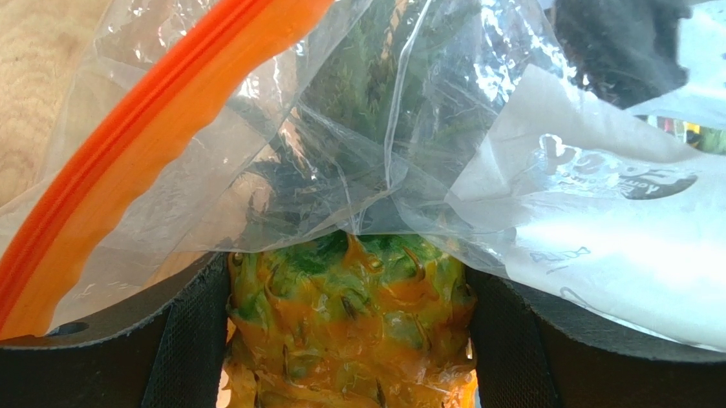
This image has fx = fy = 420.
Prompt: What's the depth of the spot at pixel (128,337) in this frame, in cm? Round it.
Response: Around 7 cm.

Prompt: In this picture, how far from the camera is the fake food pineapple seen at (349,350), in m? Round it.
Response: Around 0.10 m.

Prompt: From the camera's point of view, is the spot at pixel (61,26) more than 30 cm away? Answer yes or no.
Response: No.

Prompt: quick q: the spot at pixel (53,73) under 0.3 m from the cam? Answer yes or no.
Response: Yes.

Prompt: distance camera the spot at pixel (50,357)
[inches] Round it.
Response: Around 2 in.

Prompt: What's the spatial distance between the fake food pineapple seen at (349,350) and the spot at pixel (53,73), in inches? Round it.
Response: Around 6 in.

